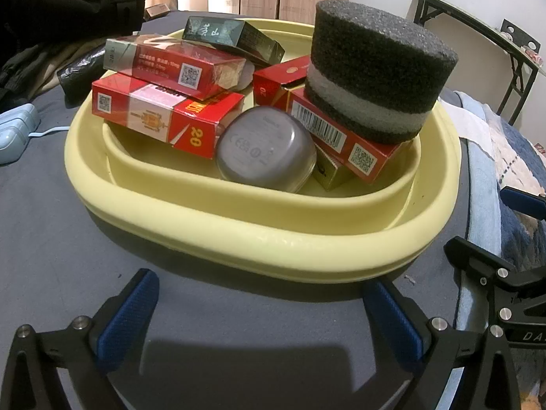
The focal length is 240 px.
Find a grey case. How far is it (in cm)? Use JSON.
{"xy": [265, 148], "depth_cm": 10.8}
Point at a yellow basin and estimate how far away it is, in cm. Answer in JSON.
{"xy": [262, 235], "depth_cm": 8.1}
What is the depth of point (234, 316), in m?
0.099
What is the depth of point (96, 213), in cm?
9.6
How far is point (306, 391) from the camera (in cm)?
8.0
